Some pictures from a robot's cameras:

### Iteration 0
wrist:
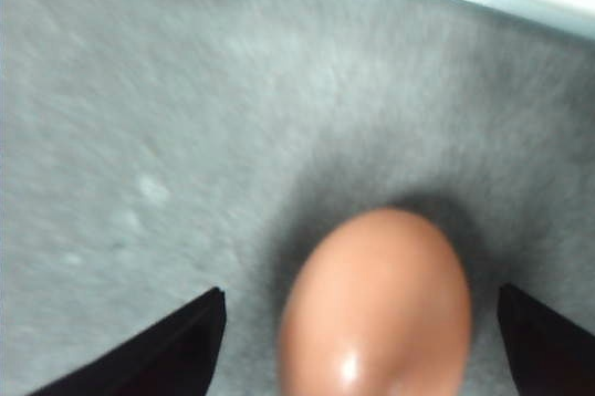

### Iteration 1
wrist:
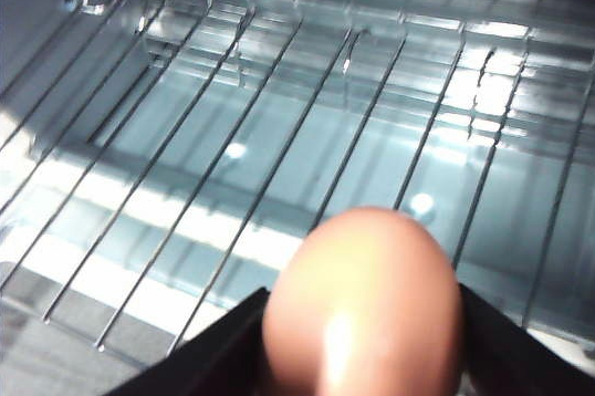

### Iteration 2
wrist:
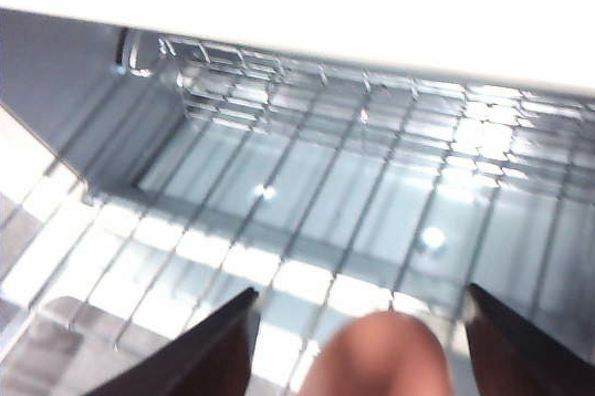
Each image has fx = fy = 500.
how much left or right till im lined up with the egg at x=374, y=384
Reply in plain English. 0.1in to the right, more or less.
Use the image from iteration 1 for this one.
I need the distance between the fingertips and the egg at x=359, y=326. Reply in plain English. 1.5in from the fingertips.
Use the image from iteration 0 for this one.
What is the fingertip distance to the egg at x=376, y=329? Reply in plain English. About 0.7in.
